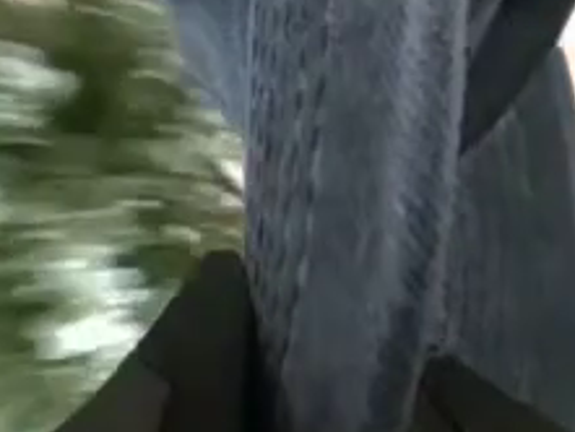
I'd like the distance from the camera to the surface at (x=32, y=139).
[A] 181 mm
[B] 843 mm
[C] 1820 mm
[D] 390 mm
[A] 181 mm
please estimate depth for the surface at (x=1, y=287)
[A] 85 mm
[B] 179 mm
[B] 179 mm
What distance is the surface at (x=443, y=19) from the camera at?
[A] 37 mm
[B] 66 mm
[B] 66 mm
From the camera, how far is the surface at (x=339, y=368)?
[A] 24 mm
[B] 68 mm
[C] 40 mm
[B] 68 mm
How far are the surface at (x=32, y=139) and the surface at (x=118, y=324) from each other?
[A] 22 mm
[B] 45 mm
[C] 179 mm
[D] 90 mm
[B] 45 mm
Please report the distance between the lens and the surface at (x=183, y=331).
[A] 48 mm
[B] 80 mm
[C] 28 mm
[B] 80 mm
